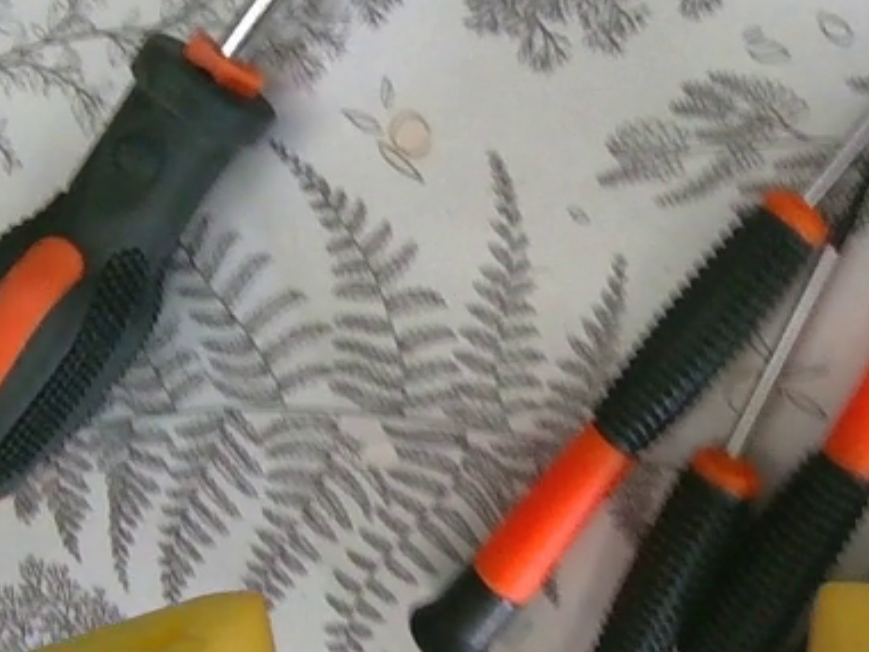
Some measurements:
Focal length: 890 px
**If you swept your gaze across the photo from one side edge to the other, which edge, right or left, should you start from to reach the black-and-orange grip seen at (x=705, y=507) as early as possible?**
right

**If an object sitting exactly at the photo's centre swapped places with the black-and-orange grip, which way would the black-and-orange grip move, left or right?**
left

